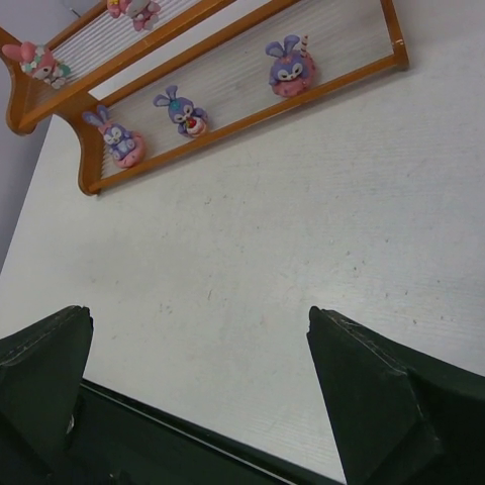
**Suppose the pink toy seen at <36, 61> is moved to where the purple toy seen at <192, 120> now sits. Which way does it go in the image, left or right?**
Right.

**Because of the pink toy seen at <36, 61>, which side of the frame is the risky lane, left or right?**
Left.

